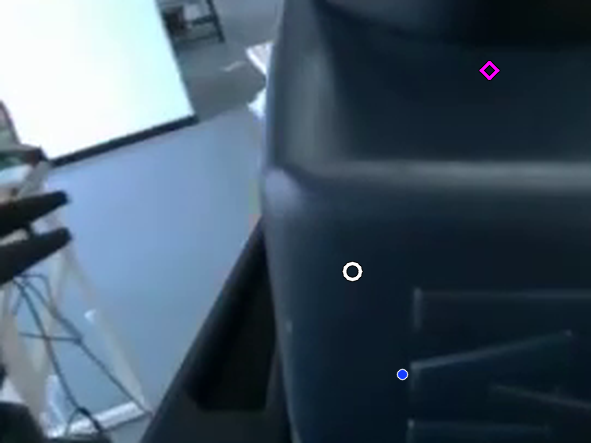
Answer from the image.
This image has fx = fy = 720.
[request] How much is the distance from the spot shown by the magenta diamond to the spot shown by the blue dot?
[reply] 1.0 in
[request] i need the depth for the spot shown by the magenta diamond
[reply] 2.1 in
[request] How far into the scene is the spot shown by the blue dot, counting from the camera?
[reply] 2.2 in
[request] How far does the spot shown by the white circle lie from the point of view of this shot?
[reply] 2.0 in
